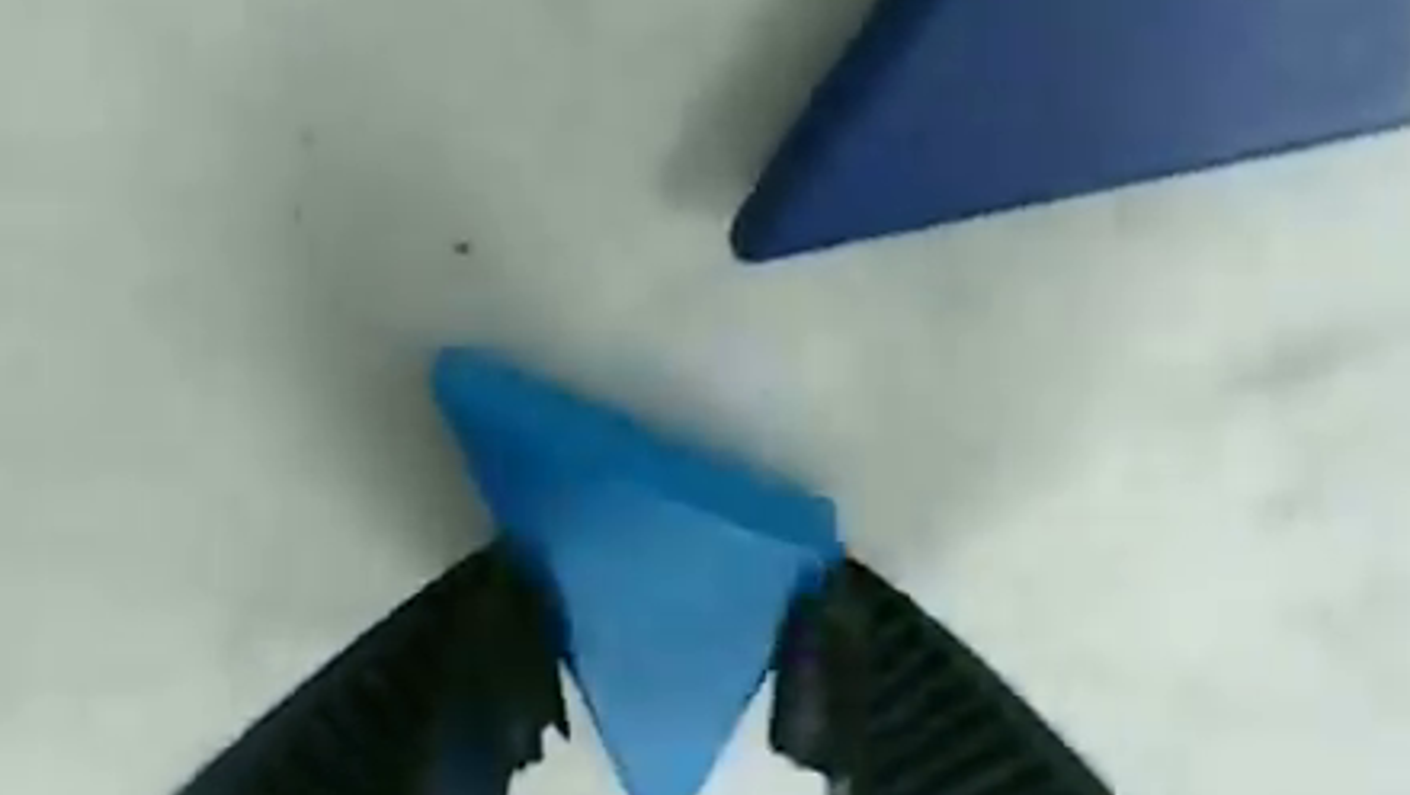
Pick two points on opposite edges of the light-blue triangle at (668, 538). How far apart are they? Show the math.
Real size: about 2.1 cm
Endpoints: (553, 595), (789, 479)
Apparent size = sqrt((789 - 553)^2 + (595 - 479)^2) = 263 px
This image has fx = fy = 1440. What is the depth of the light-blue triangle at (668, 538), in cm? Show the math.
Distance from the camera = focal length * real size / apparent size = 1440 * 2.1 / 263 = 11.5 cm
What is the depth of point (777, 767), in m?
0.129
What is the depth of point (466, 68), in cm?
10.3
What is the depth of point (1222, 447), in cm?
11.5
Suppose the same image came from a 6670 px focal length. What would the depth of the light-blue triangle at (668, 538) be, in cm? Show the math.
Distance from the camera = focal length * real size / apparent size = 6670 * 2.1 / 263 = 53.3 cm
